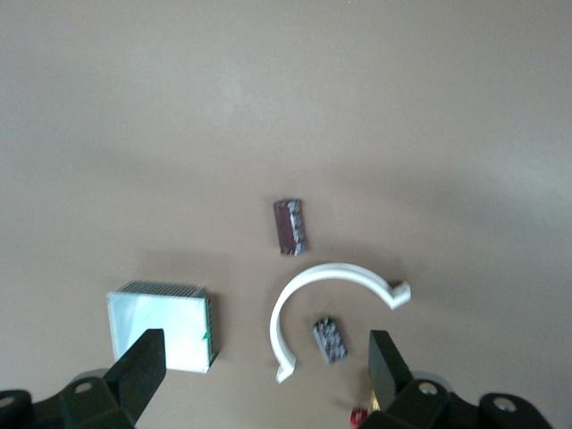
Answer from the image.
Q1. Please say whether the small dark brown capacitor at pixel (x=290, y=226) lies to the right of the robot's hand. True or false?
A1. True.

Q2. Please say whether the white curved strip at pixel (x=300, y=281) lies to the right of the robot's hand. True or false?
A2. True.

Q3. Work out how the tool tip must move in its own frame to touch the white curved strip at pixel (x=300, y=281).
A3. In gripper coordinates, the offset from the fingertips to the white curved strip at pixel (x=300, y=281) is 0.024 m to the right, 0.034 m down and 0.240 m forward.

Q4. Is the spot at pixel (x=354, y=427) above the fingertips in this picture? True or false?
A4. False.

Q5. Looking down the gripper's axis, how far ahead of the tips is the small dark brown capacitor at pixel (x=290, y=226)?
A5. 0.229 m along the approach axis.

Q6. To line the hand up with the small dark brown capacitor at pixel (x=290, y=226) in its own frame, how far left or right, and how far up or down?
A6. It's 0.012 m to the right and 0.033 m up in the gripper's frame.

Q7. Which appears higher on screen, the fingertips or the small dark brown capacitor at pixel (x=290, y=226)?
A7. In the photo, the small dark brown capacitor at pixel (x=290, y=226) appears higher than the fingertips.

